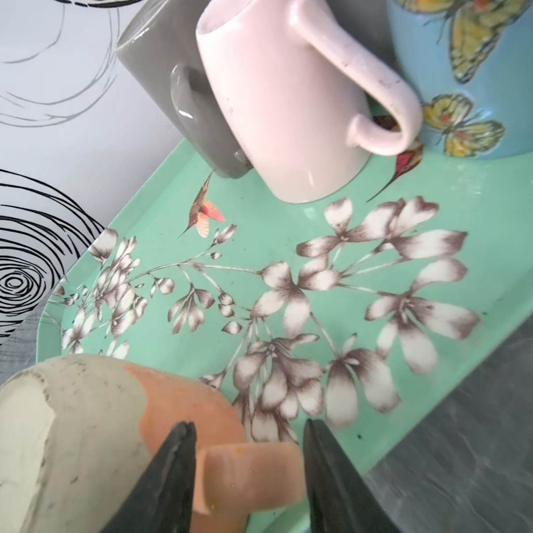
Operator: Which direction, left or right, in the image should the white mug at (286, 65) be carried to place it onto the blue mug at (511, 67)?
a) right b) left
Robot: a)
Operator: Scanning the photo from the right edge inward, does the white mug at (286, 65) show up later than the blue mug at (511, 67)?
a) yes b) no
Robot: a)
